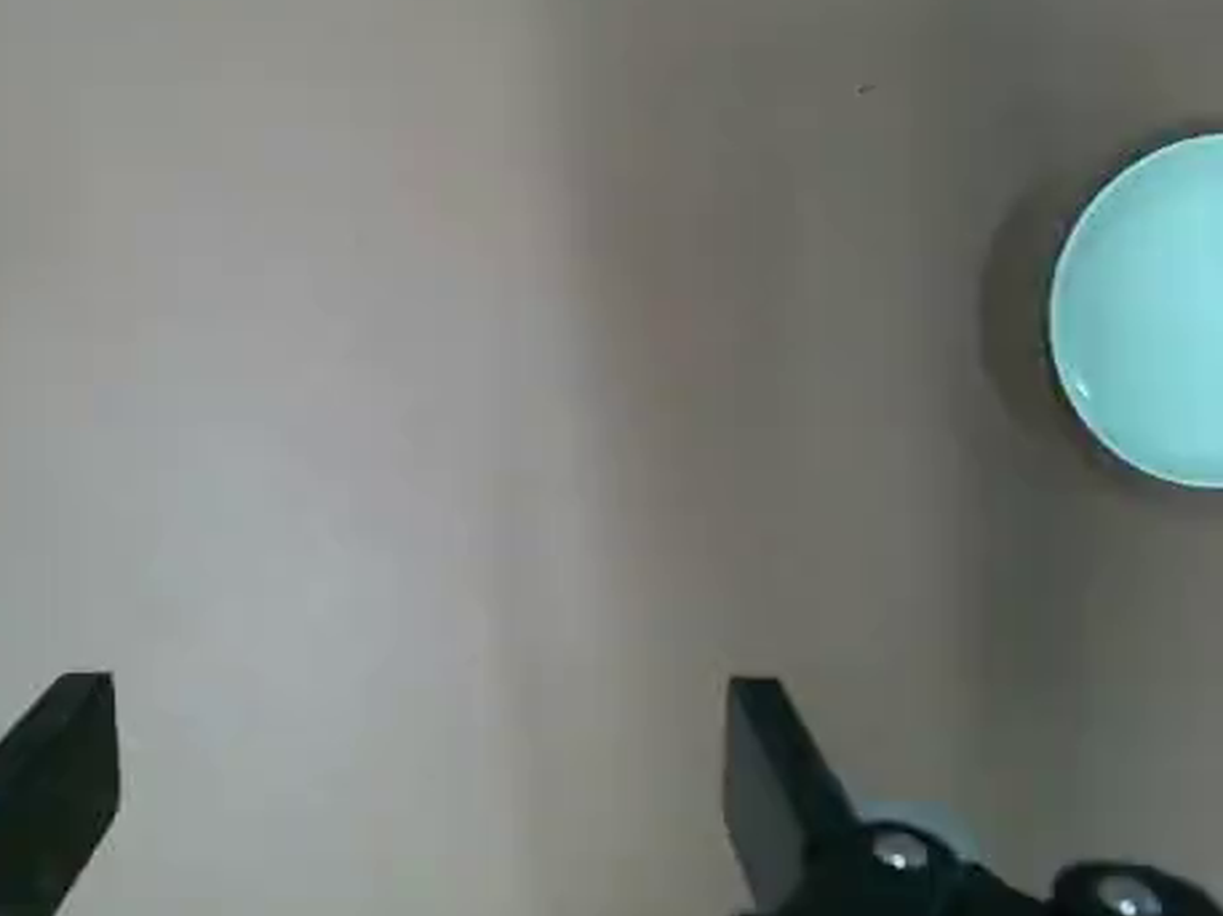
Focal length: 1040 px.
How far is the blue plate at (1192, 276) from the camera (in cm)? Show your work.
Real size ≈ 19.5 cm
Edges: (1190, 140), (1190, 484)
Size in pixels = 484 - 140 = 344 px
Depth = focal length * real size / size in pixels = 1040 * 19.5 / 344 = 59.0 cm
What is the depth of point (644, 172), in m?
0.591
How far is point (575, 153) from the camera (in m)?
0.590
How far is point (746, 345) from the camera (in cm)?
59.9
